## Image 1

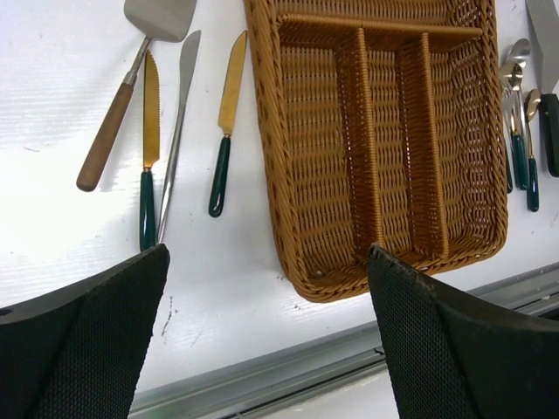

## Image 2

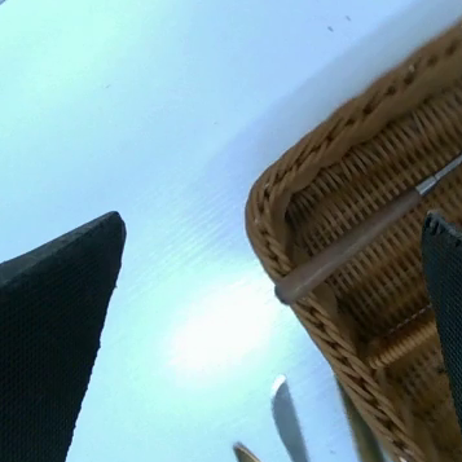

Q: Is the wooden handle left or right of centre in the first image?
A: left
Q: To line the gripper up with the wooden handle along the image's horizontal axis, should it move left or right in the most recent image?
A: right
